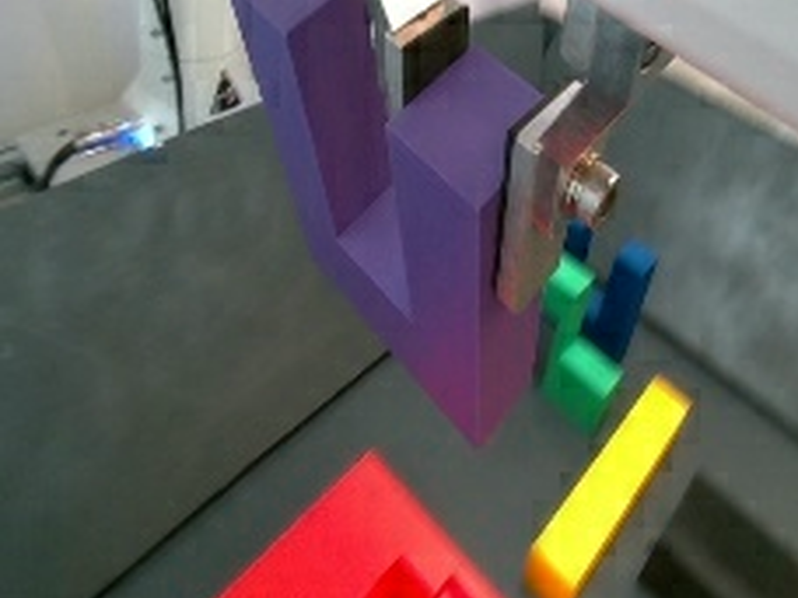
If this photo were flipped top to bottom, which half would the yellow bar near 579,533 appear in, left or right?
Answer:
Right.
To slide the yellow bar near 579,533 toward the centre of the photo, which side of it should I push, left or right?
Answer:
Right.
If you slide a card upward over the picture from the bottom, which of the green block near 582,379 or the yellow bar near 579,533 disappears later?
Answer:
The green block.
